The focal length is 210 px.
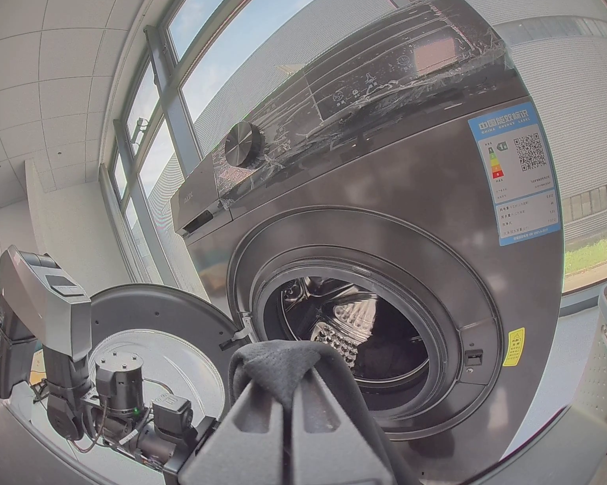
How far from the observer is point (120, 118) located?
1911mm

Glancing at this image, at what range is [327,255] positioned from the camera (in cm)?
25.0

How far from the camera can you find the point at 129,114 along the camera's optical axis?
1.771m

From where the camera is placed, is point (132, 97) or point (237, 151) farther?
point (132, 97)

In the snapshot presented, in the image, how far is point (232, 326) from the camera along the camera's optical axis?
0.385 meters

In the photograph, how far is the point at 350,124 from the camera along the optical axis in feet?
0.563

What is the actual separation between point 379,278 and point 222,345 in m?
0.323

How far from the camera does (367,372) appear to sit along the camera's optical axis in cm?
41.4

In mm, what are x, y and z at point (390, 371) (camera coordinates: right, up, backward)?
(199, -284, -396)

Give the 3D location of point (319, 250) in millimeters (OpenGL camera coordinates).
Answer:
(20, -10, -254)

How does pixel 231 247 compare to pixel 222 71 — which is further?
pixel 222 71

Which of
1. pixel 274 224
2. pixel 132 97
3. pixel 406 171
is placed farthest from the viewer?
pixel 132 97

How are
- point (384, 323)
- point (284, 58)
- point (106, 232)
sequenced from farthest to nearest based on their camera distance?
1. point (106, 232)
2. point (284, 58)
3. point (384, 323)

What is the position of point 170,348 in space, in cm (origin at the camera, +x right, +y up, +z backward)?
(-24.5, -20.2, -30.7)

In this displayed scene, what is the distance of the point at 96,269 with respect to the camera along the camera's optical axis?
89.94 inches

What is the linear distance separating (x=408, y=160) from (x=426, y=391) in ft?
0.962

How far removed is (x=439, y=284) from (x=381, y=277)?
0.201 feet

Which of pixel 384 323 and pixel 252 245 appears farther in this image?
pixel 384 323

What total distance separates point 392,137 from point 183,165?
1.434 m

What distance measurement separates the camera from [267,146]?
0.224 m

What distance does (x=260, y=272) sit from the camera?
0.328 meters

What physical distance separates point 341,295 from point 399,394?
0.339m

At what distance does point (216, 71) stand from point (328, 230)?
4.855 ft
